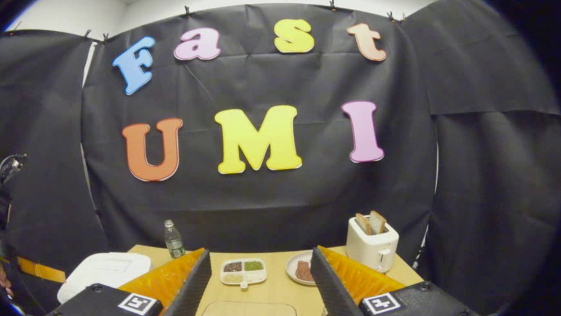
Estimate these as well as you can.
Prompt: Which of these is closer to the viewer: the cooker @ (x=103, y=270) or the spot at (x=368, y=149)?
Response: the cooker @ (x=103, y=270)

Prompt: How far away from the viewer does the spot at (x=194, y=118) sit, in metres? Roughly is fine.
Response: 0.84 m

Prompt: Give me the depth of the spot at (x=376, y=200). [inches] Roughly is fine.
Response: 37 in

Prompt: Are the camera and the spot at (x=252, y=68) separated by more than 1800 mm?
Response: no

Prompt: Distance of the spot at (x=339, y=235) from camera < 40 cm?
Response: no

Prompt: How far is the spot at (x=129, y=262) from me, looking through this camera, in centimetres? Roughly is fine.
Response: 36 cm

